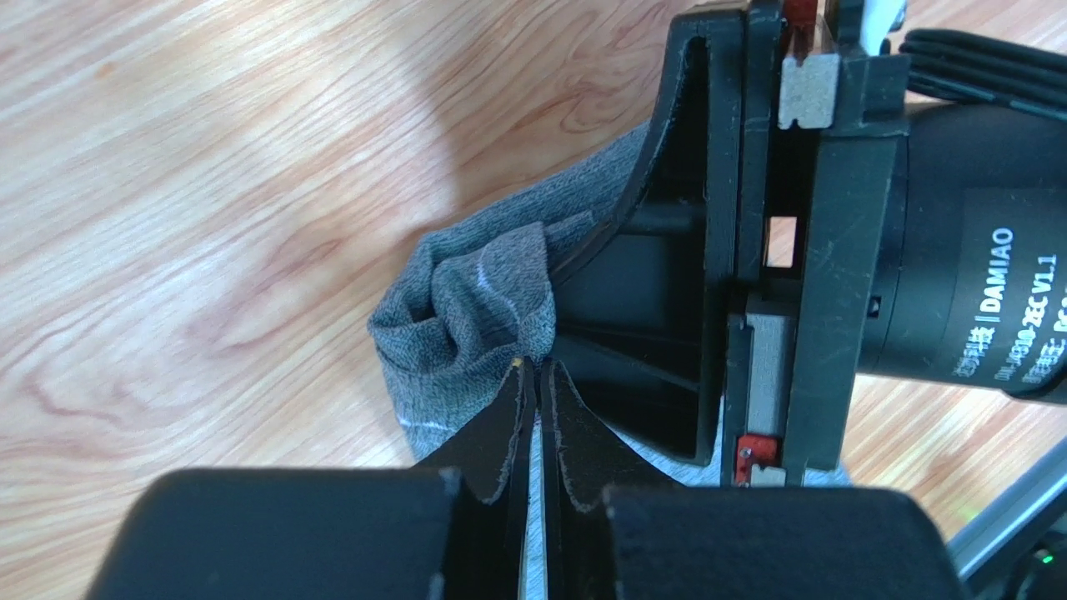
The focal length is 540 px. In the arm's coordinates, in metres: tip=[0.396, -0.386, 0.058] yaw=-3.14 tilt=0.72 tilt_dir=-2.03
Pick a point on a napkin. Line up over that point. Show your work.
Napkin: pixel (466, 312)
Where the gripper would land: (492, 330)
Offset right in the picture ≈ -0.016 m
Offset up in the picture ≈ 0.015 m
Picture right, in the arm's axes = (cos(yaw), sin(yaw)) = (cos(-3.14), sin(-3.14)) = (-1.000, -0.002)
Picture up, in the arm's axes = (-sin(yaw), cos(yaw)) = (0.002, -1.000)
Move = offset right × picture right + offset up × picture up = -0.016 × (-1.000, -0.002) + 0.015 × (0.002, -1.000) = (0.016, -0.015) m
Target = tip + move = (0.396, -0.386) + (0.016, -0.015) = (0.412, -0.401) m
Distance to move = √(0.016² + (-0.015)²) = 0.022 m
Lined up before moving (within 0.02 m)? 0.022 ≥ 0.02, so no
